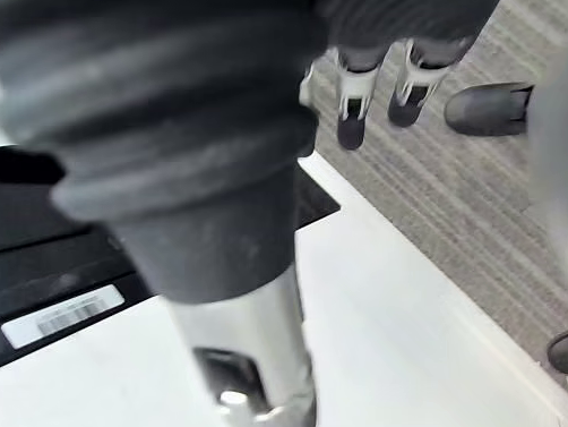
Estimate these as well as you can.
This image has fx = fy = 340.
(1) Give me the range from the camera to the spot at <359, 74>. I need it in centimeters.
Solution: 15.1
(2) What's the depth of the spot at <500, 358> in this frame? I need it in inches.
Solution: 20.3
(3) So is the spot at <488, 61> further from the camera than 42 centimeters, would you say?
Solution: Yes.
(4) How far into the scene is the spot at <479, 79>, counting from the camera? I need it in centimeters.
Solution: 59.5
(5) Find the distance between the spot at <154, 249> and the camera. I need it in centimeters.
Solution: 4.9
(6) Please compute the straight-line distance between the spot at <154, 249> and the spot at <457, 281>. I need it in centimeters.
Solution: 68.6
